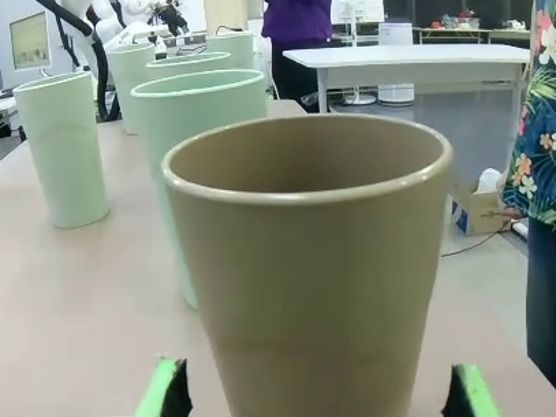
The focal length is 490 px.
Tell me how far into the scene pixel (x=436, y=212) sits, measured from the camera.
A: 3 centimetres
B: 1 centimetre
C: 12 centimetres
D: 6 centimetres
C

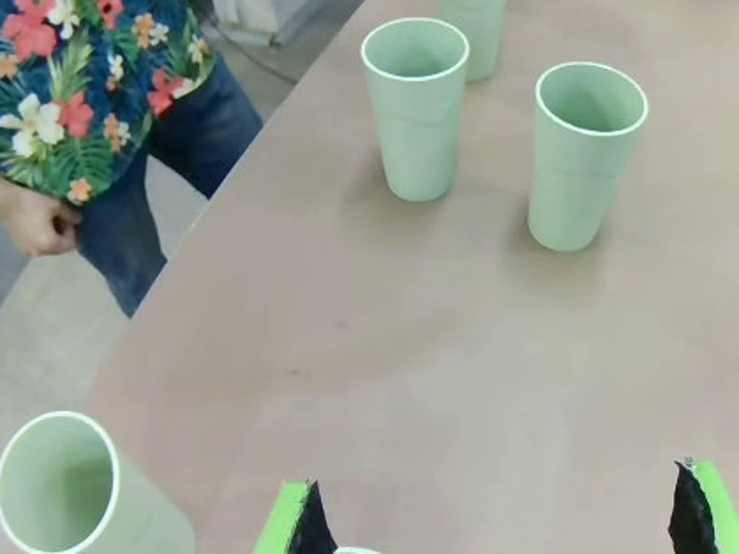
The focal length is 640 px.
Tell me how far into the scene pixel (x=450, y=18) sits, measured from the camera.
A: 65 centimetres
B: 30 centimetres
A

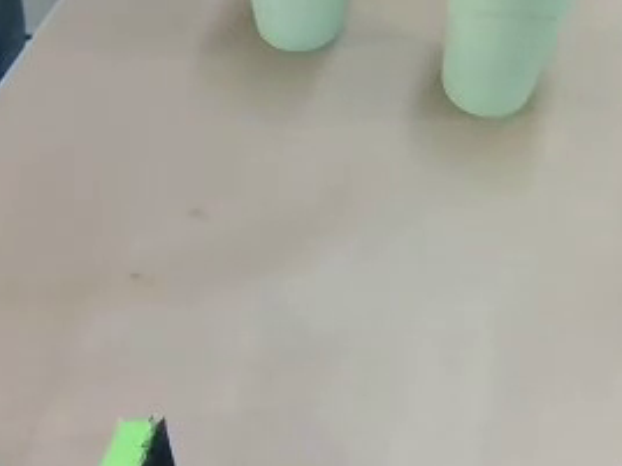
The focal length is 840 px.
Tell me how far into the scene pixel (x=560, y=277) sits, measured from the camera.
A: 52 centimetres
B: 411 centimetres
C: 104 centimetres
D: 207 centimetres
A

